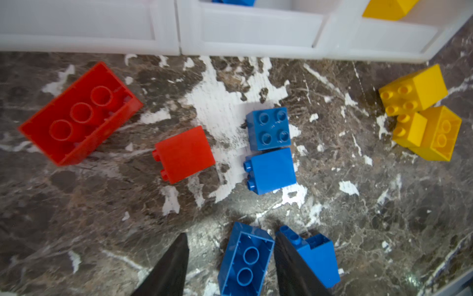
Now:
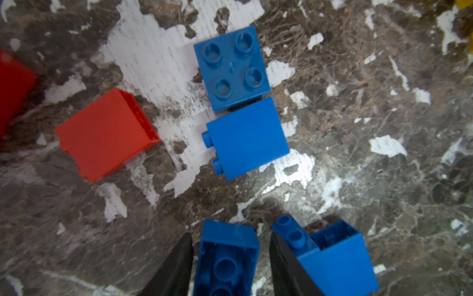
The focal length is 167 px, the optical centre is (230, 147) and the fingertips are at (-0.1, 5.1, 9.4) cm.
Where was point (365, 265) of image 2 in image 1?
[333, 264]
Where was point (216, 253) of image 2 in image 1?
[246, 243]
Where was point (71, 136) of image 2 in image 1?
[165, 150]
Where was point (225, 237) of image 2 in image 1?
[254, 232]
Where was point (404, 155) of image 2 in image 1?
[357, 195]
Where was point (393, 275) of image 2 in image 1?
[348, 277]
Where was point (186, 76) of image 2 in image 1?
[236, 123]
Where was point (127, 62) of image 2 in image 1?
[201, 107]
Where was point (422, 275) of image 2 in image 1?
[365, 279]
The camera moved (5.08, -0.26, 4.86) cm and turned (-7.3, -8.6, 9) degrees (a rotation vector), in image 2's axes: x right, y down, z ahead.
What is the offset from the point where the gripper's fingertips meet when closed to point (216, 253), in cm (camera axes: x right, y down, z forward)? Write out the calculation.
Match in image 1: (246, 243)
Lens distortion: small
Corrected for the turn = (246, 243) rotated by (7.3, 8.6, -9) degrees = (283, 214)
Shift in x = 283 - 216 = 67 px
Pixels from centre = 283 - 230 = 53 px
Depth = (focal length * move right - pixels from centre * move ahead) / shift = (167 * 5.08 - 53 * 4.86) / 67 = (848.36 - 257.58) / 67 = 590.78 / 67 = 8.8 cm
Right of the camera: about -0.7 cm
Down from the camera: about 5.2 cm
Offset = (right, down, depth) - fingertips = (-0.7, 5.2, 8.8) - (-0.1, 5.1, 9.4) = (-0.6, 0.1, -0.6) cm
Between the fingers? yes
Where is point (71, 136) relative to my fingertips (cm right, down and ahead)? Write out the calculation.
Match in image 1: (165, 150)
Lens distortion: small
Corrected for the turn = (165, 150) rotated by (7.3, 8.6, -9) degrees = (192, 137)
Shift in x = 192 - 71 = 121 px
Pixels from centre = 192 - 230 = -38 px
Depth = (focal length * move right - pixels from centre * move ahead) / shift = (167 * 5.08 - (-38) * 4.86) / 121 = (848.36 - (-184.68)) / 121 = 1033.04 / 121 = 8.5 cm
Right of the camera = (x - centre x) * depth / focal length = (71 - 230) * 8.5 / 167 = -8.1 cm
Down from the camera = (y - centre y) * depth / focal length = (136 - 147) * 8.5 / 167 = -0.6 cm
Offset = (right, down, depth) - fingertips = (-8.1, -0.6, 8.5) - (-0.1, 5.1, 9.4) = (-8.0, -5.7, -0.9) cm
Between the fingers? no
